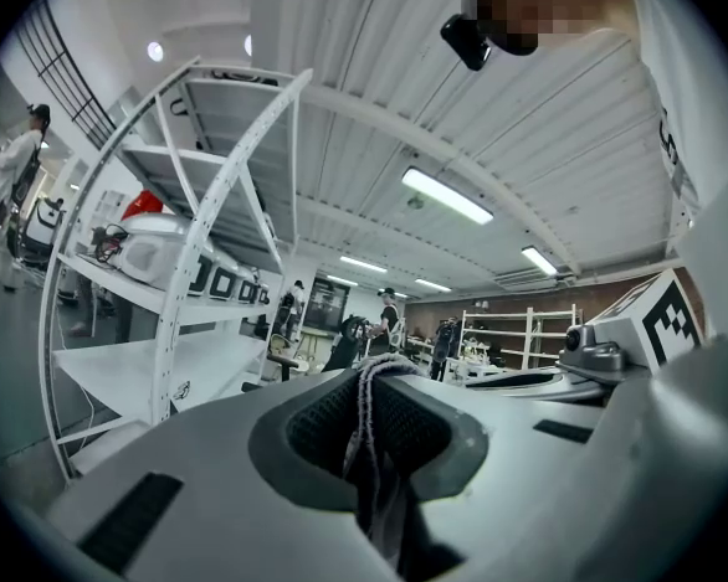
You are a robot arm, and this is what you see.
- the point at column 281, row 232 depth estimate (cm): 195
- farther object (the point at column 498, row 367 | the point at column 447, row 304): point at column 447, row 304
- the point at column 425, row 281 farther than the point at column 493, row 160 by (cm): 351
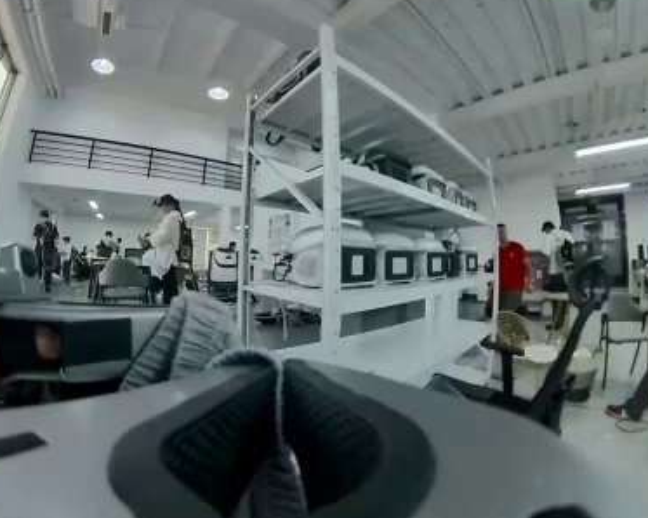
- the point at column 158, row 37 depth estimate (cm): 320
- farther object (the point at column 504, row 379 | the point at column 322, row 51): point at column 504, row 379
